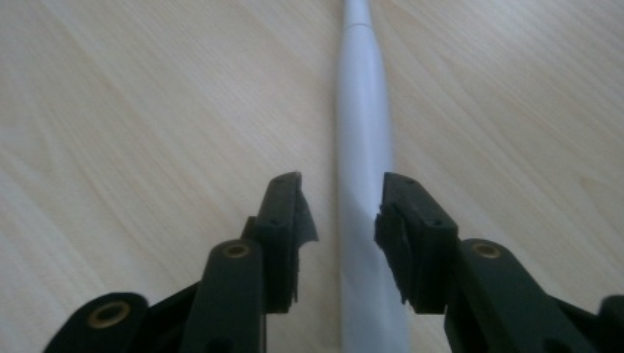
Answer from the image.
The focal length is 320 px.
How far from the camera would you say point (37, 49) is, in cm? Digits only. 16.2
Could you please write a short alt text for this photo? A gripper's two jaws are poised around a long, slender object on a wood-grain surface.
Who's closer to the camera, the toothbrush seen at (364, 155) or point (434, 75)? toothbrush seen at (364, 155)
Find how much deeper point (567, 65) is than point (421, 306) in this image. I need it in cm. Digits only. 11.6
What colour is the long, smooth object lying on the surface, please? White
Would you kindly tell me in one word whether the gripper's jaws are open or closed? Open
